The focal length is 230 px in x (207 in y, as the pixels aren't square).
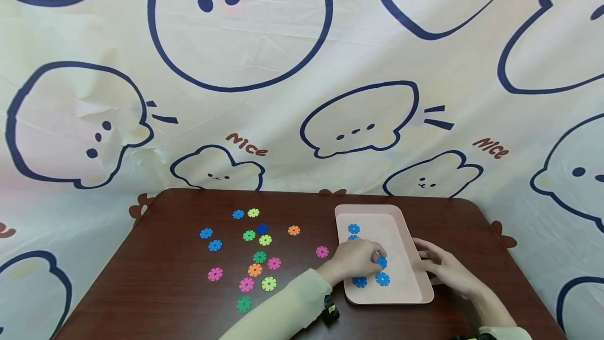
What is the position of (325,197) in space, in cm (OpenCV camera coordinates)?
(5.6, 9.4, 71.4)

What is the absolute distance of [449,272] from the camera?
453 mm

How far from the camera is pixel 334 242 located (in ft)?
1.952

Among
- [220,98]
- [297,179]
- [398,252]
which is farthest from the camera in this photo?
[297,179]

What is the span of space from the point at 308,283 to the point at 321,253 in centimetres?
17.0

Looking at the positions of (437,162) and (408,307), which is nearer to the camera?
(408,307)

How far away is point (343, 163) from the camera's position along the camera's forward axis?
0.637 metres

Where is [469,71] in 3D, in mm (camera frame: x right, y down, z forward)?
(315, -213, 437)

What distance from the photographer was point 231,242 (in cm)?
57.7

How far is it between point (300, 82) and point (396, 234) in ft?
1.611

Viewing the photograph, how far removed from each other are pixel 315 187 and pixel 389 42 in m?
0.467

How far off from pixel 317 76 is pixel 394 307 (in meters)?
0.549

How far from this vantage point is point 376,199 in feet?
2.376

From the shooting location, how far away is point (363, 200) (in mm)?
715

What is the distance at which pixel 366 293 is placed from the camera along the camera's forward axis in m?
0.490

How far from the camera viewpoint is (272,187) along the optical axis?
28.10 inches

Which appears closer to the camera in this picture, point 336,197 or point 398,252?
point 398,252

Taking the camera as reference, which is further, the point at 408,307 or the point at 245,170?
the point at 245,170

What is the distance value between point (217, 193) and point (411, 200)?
0.611m

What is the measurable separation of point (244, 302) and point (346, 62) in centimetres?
56.1

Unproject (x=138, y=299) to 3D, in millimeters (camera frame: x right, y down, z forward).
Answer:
(-350, 296, 466)

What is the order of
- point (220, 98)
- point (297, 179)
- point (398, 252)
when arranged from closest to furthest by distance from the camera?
point (220, 98)
point (398, 252)
point (297, 179)

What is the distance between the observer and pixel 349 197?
72.4 centimetres
